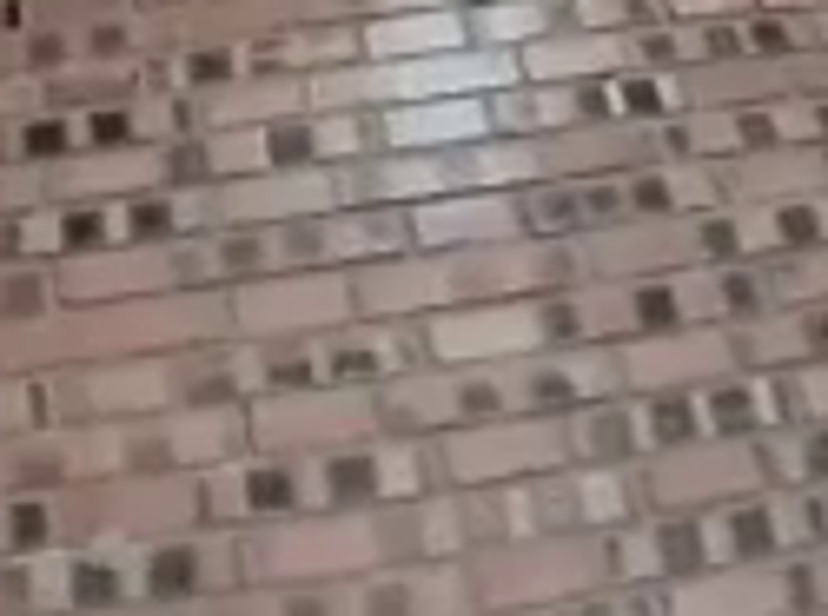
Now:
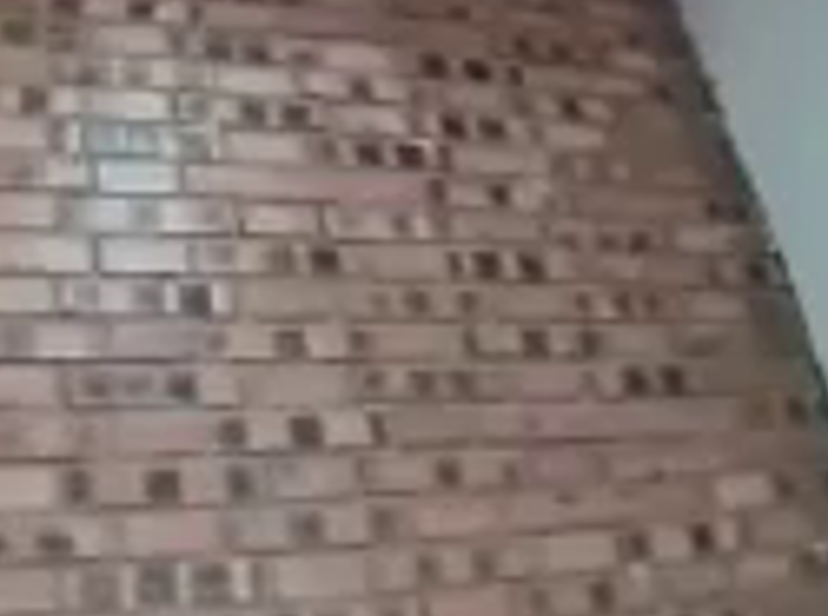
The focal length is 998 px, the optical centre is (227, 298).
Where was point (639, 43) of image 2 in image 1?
out of view
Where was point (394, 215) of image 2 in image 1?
out of view
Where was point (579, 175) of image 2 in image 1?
out of view
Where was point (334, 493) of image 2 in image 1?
out of view
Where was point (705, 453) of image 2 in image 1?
out of view
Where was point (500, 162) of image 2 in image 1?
out of view
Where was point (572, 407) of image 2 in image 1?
out of view
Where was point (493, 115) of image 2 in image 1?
out of view
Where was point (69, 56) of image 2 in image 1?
out of view
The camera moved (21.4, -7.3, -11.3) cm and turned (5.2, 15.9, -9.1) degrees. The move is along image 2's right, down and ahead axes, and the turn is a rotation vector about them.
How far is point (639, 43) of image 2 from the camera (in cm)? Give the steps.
In image 1: out of view, so can't triangulate
Depth by eye ≈ 170.7 cm
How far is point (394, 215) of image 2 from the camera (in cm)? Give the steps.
In image 1: out of view, so can't triangulate
Depth by eye ≈ 139.4 cm
